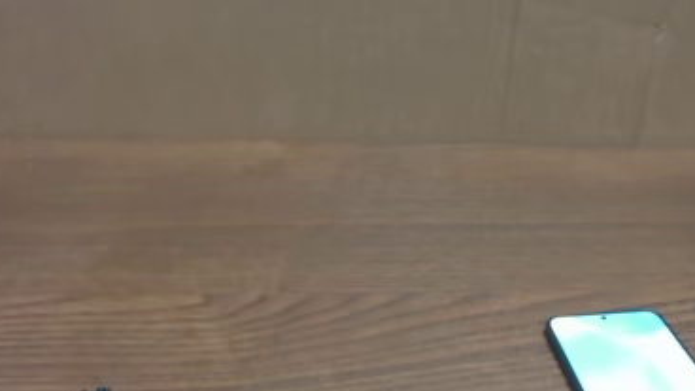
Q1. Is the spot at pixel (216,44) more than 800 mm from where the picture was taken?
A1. no

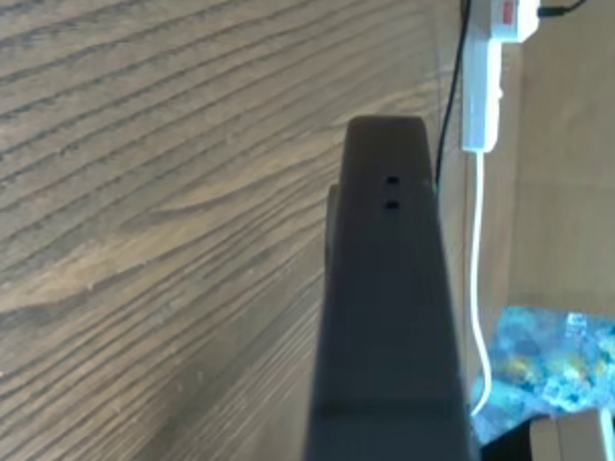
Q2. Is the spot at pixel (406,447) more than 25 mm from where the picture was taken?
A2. yes

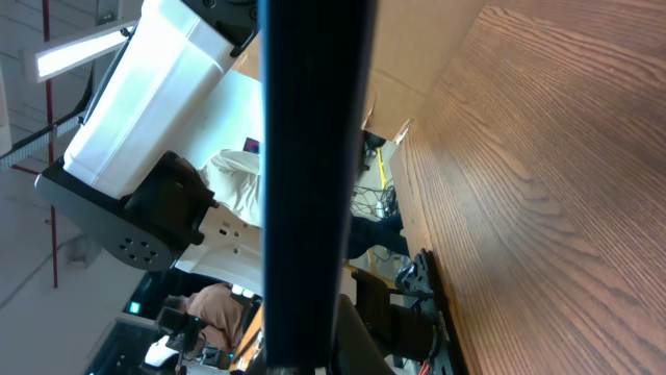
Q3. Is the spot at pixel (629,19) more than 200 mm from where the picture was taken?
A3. yes

